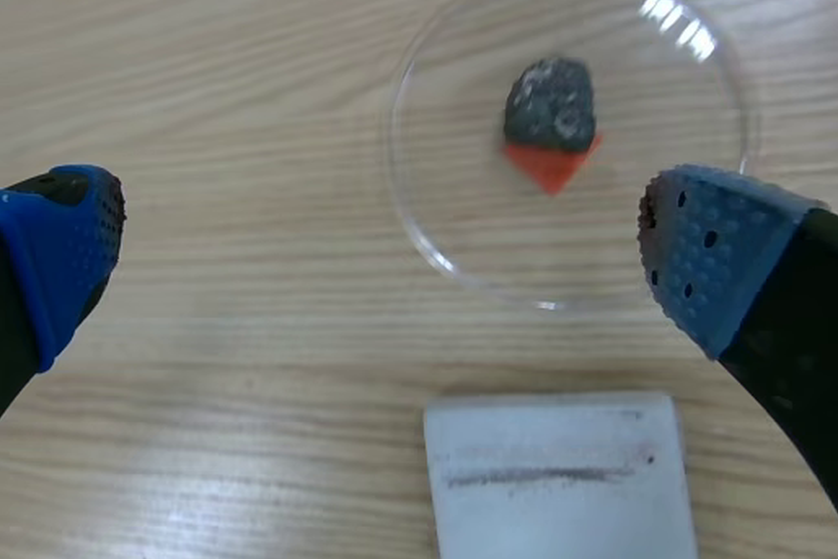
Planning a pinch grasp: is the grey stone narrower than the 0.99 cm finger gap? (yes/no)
No

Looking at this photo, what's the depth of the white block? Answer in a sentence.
Measured from the camera, the white block is 15.8 cm away.

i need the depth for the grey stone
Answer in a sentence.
In this image, the depth of the grey stone is roughly 15.6 cm.

